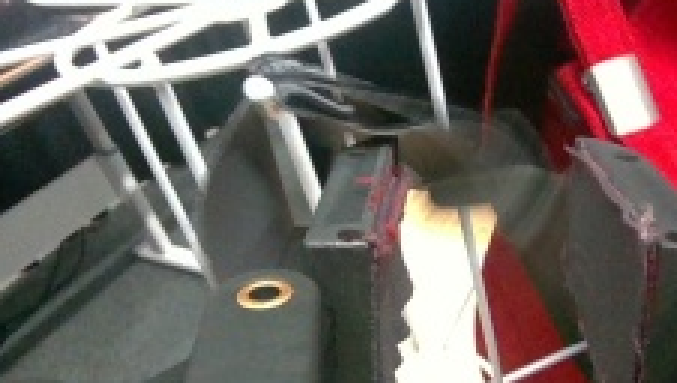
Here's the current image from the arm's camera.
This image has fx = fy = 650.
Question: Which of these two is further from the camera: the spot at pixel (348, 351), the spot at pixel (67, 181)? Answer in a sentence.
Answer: Between the spot at pixel (348, 351) and the spot at pixel (67, 181), the more distant from the lens is the spot at pixel (67, 181).

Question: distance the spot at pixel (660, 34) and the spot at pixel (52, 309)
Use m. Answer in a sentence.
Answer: The 3D distance between the spot at pixel (660, 34) and the spot at pixel (52, 309) comes to 2.13 m.

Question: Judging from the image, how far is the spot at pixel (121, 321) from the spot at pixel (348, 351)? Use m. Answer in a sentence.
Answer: The straight-line distance between the spot at pixel (121, 321) and the spot at pixel (348, 351) is 1.94 m.

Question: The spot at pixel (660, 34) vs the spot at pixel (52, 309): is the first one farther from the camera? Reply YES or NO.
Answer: NO

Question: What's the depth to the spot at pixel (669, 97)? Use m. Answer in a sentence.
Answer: From the lens, the spot at pixel (669, 97) is about 0.21 m away.

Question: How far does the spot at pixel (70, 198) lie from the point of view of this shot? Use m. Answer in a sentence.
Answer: From the lens, the spot at pixel (70, 198) is about 1.87 m away.

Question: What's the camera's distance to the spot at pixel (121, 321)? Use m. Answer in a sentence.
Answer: The spot at pixel (121, 321) appears at a camera distance of 1.90 m.

